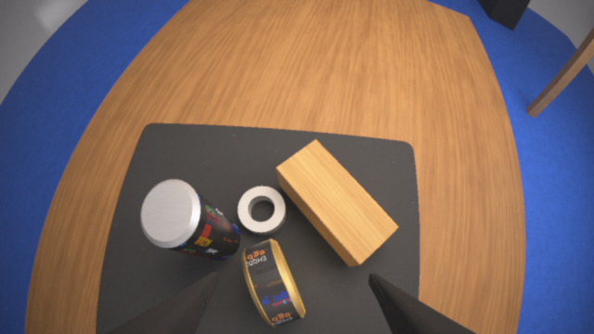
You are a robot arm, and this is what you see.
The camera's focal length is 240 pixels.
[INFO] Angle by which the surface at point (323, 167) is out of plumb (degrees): 90°
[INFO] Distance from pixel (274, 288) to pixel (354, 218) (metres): 0.103 metres
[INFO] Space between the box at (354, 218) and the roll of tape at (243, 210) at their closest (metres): 0.010 metres
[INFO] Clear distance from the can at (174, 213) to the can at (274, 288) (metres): 0.018 metres
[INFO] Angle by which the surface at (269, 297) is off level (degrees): 14°
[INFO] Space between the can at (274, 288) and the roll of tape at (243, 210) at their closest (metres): 0.019 metres
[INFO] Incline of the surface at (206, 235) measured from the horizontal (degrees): 90°
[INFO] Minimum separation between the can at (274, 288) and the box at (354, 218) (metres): 0.046 metres
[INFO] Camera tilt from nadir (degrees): 25°
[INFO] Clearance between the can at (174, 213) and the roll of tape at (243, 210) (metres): 0.009 metres
